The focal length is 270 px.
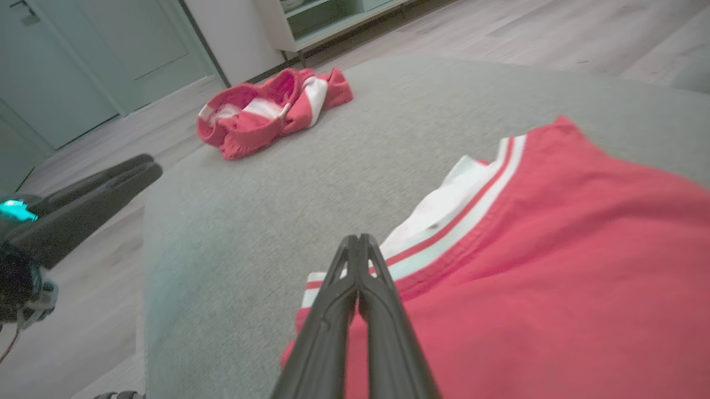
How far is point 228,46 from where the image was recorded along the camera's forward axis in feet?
5.83

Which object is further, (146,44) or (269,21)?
(146,44)

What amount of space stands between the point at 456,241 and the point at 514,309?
4.0 cm

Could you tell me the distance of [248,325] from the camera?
0.17m

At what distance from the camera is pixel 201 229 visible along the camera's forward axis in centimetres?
26.0

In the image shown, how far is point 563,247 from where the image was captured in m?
0.12

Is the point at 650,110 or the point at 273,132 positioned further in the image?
the point at 273,132

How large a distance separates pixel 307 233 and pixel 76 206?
133 millimetres

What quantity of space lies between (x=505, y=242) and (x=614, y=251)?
40 millimetres

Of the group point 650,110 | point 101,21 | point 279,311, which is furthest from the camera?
point 101,21

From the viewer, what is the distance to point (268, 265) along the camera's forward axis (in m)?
0.20

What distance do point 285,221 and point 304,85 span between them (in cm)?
19.6

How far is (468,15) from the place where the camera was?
1719 mm

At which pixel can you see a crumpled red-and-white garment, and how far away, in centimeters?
[272, 111], 33.3 centimeters

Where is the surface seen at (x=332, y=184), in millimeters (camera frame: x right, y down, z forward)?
(-19, -31, 229)

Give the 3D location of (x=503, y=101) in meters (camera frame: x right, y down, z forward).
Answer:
(0.134, -0.110, 0.244)

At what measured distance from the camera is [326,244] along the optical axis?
7.36 inches

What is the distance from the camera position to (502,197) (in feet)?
0.47
